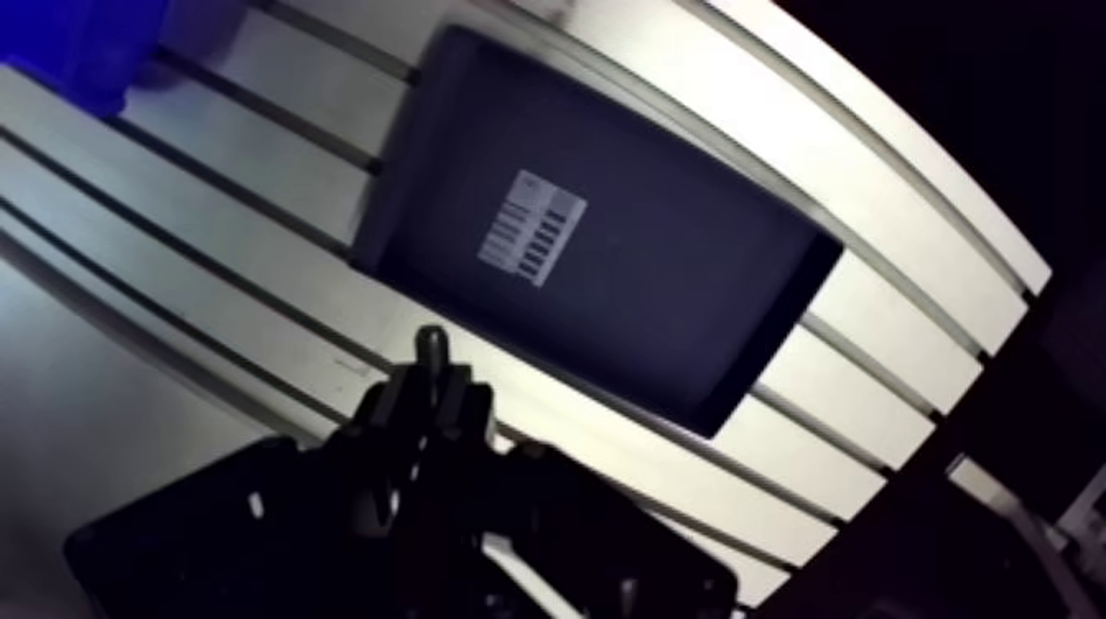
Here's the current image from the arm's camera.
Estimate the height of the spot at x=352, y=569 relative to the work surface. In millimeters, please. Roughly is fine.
It's 238 millimetres up.
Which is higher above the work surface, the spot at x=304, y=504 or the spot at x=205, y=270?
It's the spot at x=304, y=504.
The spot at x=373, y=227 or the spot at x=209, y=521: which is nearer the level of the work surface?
The spot at x=373, y=227 is lower.
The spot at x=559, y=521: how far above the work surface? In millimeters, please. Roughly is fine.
It's 217 millimetres up.
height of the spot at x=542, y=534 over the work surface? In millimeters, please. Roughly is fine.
Its height is 214 millimetres.
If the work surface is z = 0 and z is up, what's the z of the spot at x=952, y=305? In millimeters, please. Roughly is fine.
Its height is 0 millimetres.
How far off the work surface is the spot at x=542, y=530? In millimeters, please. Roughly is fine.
Its height is 214 millimetres.
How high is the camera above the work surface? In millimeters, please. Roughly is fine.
The camera is at 305 millimetres.
